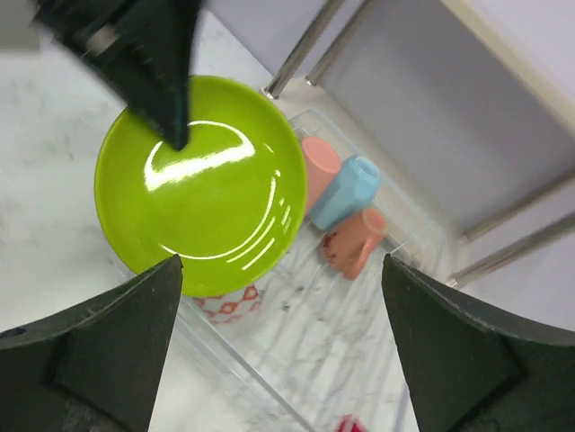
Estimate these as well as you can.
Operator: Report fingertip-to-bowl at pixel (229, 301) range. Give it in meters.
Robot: It measures 0.164 m.
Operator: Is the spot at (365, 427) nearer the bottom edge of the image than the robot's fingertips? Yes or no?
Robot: Yes.
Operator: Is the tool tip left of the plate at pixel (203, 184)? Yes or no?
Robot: No
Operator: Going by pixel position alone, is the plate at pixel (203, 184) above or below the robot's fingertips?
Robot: In the 2D image, the plate at pixel (203, 184) is above the robot's fingertips.
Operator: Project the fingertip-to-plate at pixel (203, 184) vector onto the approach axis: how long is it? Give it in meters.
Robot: The plate at pixel (203, 184): 0.104 m.
